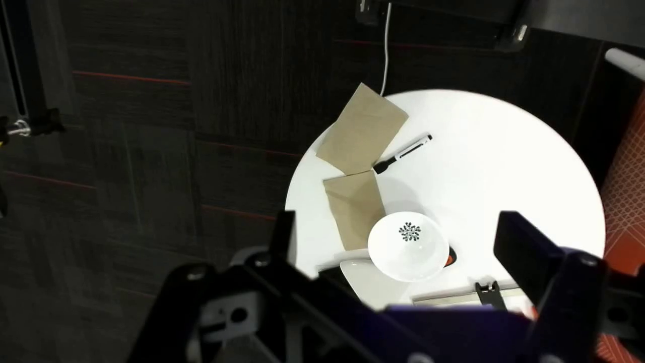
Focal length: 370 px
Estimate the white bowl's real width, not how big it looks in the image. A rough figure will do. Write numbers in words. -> fourteen centimetres
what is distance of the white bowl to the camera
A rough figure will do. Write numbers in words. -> seventy-three centimetres
